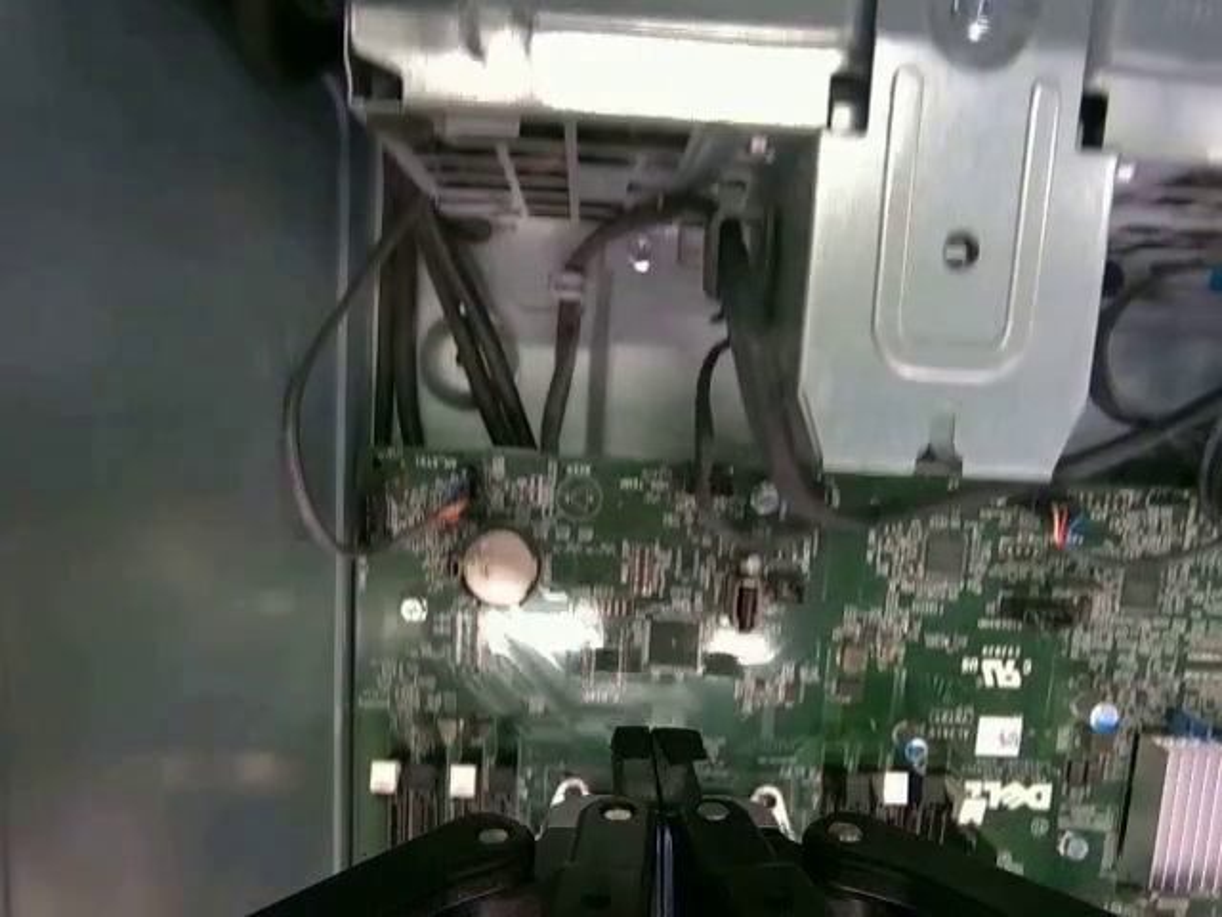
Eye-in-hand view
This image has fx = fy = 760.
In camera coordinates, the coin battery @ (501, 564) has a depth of 20.4 centimetres.
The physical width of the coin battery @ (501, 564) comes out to 2.1 centimetres.
